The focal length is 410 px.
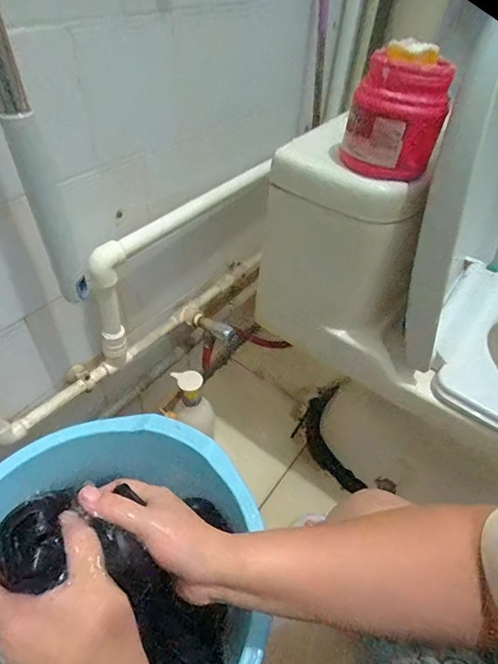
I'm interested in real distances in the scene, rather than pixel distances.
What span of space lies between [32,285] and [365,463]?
2.339 feet

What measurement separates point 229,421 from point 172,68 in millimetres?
803

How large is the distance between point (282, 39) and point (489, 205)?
527 millimetres

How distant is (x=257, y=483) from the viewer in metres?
0.879

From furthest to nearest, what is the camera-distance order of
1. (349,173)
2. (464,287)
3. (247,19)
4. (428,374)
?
(247,19) → (464,287) → (428,374) → (349,173)

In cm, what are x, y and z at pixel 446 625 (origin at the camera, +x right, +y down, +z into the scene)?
(14.0, 20.8, 29.0)

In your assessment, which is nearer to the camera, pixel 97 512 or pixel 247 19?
pixel 97 512

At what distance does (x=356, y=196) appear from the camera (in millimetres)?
464

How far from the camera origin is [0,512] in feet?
1.533

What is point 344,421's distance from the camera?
0.894 m

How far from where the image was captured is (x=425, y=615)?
293mm

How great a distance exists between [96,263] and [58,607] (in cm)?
39.8

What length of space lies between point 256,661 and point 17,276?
49.1 centimetres

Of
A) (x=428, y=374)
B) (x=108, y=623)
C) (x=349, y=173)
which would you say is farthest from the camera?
(x=428, y=374)

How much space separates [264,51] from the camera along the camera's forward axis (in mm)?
880

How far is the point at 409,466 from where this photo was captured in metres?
0.789

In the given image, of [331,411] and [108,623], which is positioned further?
[331,411]

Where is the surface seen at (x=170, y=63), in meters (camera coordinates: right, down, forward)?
(-0.169, -0.583, 0.890)

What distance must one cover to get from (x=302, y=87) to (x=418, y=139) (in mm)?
478

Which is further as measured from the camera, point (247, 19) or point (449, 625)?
point (247, 19)

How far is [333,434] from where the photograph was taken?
92.1 cm

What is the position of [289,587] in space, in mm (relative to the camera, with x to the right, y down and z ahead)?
(30, 188, 302)

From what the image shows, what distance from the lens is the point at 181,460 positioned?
0.522 meters
